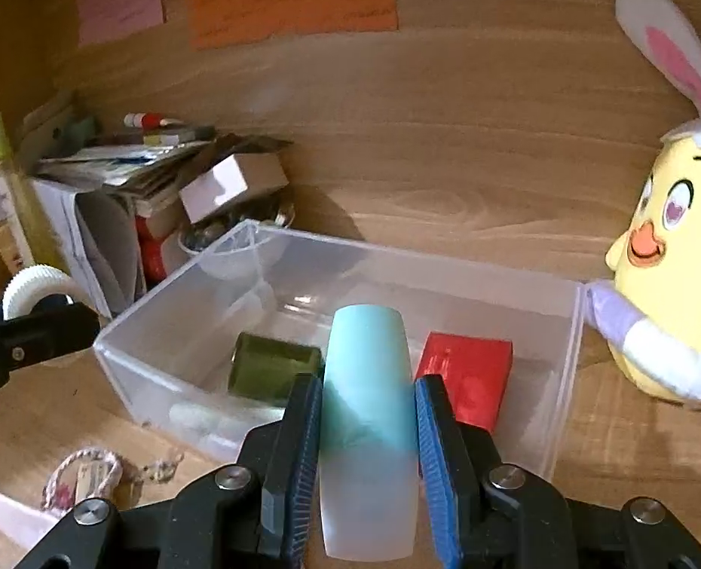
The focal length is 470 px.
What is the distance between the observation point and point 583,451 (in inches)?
9.51

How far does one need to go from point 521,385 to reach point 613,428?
0.229 feet

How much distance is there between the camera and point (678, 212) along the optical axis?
0.683 ft

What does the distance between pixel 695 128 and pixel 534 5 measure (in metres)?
0.15

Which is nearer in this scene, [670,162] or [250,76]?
[670,162]

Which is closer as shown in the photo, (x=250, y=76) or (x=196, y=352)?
(x=196, y=352)

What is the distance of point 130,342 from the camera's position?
0.27 metres

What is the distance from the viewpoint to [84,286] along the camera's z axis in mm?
404

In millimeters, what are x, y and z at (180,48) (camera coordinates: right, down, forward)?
(-172, -235, 402)

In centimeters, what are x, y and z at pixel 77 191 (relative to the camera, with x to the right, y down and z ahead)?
(-22.8, -7.6, 33.5)

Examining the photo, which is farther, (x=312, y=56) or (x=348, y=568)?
(x=312, y=56)

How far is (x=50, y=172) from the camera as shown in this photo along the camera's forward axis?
38.1 cm

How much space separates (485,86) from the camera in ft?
1.06

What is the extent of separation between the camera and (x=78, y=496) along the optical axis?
233 millimetres

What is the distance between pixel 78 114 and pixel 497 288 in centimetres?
54.2

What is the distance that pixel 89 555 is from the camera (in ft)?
0.17

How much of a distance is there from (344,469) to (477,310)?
22.1 centimetres
